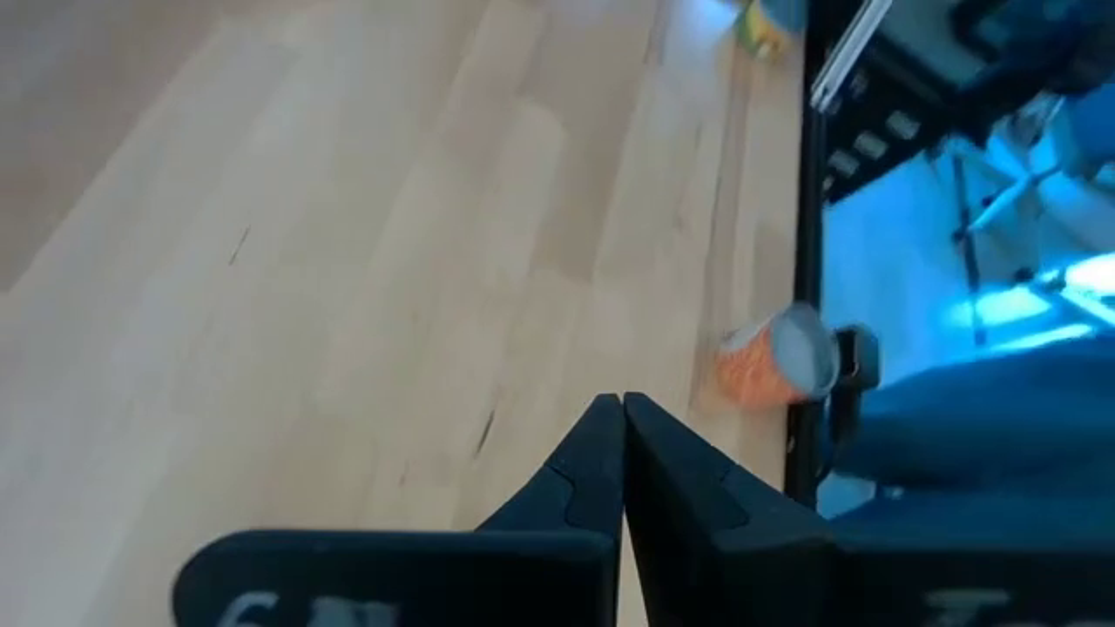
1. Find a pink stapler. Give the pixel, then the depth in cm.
No pink stapler in this image.
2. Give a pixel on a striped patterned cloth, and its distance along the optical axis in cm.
Striped patterned cloth not visible.
